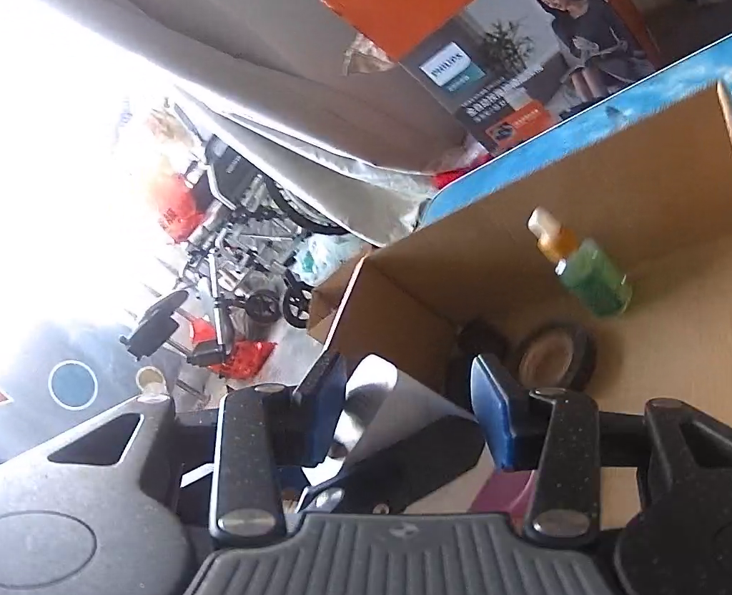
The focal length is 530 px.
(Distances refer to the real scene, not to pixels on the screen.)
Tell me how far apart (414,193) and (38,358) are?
176.6 cm

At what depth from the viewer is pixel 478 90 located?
3.575 ft

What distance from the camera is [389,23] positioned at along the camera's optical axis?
99.6 cm

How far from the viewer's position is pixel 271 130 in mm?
1440

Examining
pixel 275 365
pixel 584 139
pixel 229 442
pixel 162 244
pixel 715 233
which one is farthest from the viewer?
pixel 162 244

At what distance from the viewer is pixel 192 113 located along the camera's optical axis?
1497mm

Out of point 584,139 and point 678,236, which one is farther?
point 584,139

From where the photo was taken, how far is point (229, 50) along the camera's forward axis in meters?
1.347

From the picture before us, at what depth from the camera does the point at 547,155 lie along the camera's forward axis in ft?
1.766

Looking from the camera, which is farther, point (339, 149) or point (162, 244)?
point (162, 244)

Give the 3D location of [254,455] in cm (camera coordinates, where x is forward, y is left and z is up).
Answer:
(7.6, 1.7, -2.4)

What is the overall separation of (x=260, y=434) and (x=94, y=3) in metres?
1.563

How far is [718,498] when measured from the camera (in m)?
0.055

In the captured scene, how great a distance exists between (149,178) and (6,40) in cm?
93.7

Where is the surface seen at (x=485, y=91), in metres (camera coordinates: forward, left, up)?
(1.090, -0.258, 0.447)

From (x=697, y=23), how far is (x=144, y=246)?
2403 millimetres

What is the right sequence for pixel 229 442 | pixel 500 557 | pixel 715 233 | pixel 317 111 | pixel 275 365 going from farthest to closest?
pixel 275 365
pixel 317 111
pixel 715 233
pixel 229 442
pixel 500 557

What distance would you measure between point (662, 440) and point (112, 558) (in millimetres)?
78

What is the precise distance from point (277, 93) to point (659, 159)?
124.9 cm

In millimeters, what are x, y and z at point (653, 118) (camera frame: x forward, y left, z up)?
(257, -161, 98)

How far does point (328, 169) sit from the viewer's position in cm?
157.4

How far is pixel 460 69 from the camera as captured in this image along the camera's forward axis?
1.057m
